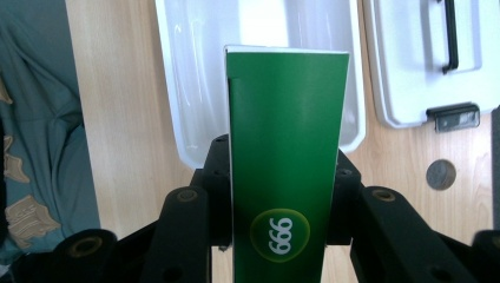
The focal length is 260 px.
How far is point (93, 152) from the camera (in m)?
0.35
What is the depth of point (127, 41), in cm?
34.1
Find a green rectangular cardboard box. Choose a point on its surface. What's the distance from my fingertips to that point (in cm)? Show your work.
Where the fingertips would meet: at (269, 156), depth ≈ 11.2 cm
Green rectangular cardboard box: at (285, 81), depth ≈ 6.4 cm
Forward = object depth - fingertip depth = 6.4 - 11.2 = -4.8 cm
Right of the fingertips ≈ 0.0 cm
Down from the fingertips ≈ -2.1 cm
Total distance = √(forward² + right² + down²) = √((-4.8)² + 0.0² + (-2.1)²) = 5.2 cm
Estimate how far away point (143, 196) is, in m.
0.36
